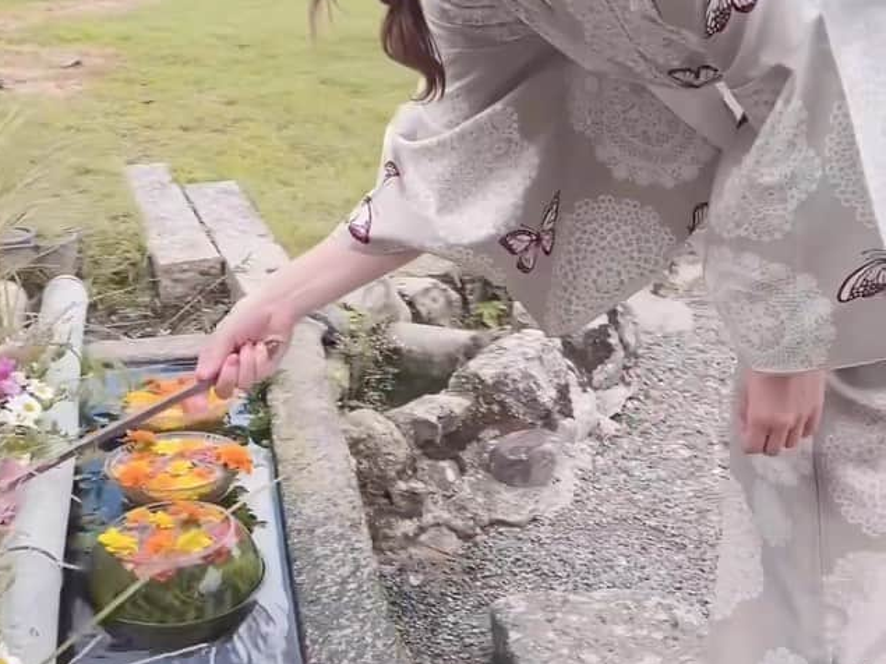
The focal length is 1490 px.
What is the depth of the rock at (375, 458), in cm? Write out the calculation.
Opposite edges: (362, 407), (389, 498)
Physical span ≈ 18.1 cm
Span in the image = √((389 − 362)² + (498 − 407)²) = 95 px
Depth = focal length × physical span / span in the image = 1490 × 18.1 / 95 = 283.9 cm
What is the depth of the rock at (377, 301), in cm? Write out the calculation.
Opposite edges: (346, 310), (398, 286)
Physical span ≈ 12.6 cm
Span in the image = √((398 − 346)² + (310 − 286)²) = 57 px
Depth = focal length × physical span / span in the image = 1490 × 12.6 / 57 = 329.4 cm
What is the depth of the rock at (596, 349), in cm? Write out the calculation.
Opposite edges: (563, 353), (626, 314)
Physical span ≈ 16.5 cm
Span in the image = √((626 − 563)² + (353 − 314)²) = 74 px
Depth = focal length × physical span / span in the image = 1490 × 16.5 / 74 = 332.2 cm
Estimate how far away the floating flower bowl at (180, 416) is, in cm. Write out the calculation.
Opposite edges: (121, 406), (229, 403)
Physical span ≈ 17.7 cm
Span in the image = √((229 − 121)² + (406 − 403)²) = 108 px
Depth = focal length × physical span / span in the image = 1490 × 17.7 / 108 = 244.2 cm
